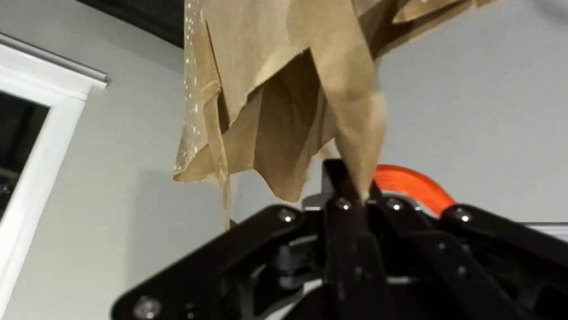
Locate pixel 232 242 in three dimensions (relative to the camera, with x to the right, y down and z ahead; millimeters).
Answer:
(-13, 22, 108)

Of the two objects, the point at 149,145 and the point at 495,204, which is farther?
the point at 149,145

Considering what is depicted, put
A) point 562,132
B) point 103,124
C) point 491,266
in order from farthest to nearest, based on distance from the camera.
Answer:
point 103,124, point 562,132, point 491,266

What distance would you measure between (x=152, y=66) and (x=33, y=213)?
653mm

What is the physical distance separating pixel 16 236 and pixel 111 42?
725 mm

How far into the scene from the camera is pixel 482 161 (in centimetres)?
71.6

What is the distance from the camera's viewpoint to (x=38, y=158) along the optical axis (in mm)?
1350

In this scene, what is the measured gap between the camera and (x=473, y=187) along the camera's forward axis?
0.719m

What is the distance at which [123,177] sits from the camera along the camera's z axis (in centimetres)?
142.7

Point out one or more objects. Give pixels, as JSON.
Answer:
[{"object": "handle strip", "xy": [358, 114]}, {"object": "orange curve", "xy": [412, 185]}]

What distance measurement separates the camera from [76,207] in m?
1.340

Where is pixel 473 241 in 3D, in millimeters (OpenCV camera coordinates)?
(52, 22, 116)

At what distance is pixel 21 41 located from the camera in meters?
1.319

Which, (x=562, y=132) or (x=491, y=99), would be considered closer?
(x=562, y=132)

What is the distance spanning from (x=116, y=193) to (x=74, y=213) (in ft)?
0.474

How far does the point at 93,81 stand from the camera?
141.6 centimetres

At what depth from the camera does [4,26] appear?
1308 mm

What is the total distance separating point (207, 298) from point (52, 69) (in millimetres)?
1502
